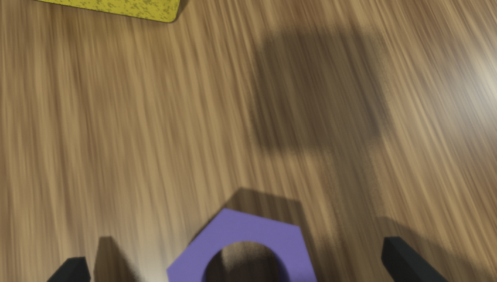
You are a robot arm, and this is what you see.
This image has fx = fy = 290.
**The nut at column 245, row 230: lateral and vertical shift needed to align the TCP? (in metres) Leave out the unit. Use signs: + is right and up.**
0.002, 0.013

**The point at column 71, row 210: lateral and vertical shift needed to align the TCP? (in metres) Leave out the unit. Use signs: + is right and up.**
-0.057, 0.008

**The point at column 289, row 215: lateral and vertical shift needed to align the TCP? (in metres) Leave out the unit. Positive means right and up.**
0.019, 0.004

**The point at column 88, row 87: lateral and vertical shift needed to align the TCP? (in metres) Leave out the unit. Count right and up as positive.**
-0.056, 0.046

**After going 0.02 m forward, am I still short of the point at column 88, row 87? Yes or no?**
Yes

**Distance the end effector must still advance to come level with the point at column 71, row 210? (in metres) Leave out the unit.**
0.017

